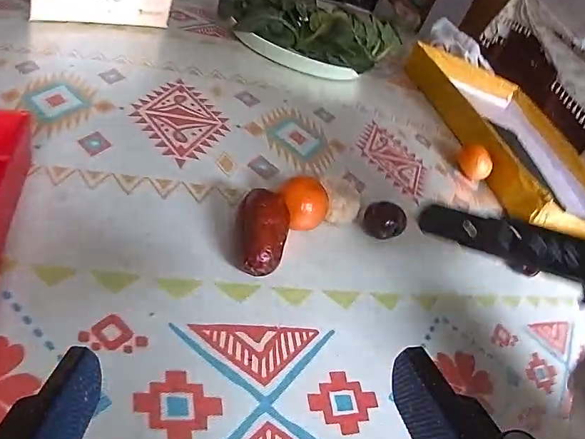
- With an aperture of 4 centimetres, is the gripper wide enough for the brown date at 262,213? Answer yes or no.
- yes
- How should the small orange fruit at 306,200 be displaced, using the camera's left/right, up/down and forward/back directions, so that it sits where the brown date at 262,213 is? Use centimeters.
- 2.6 centimetres left, 0.8 centimetres down and 2.3 centimetres back
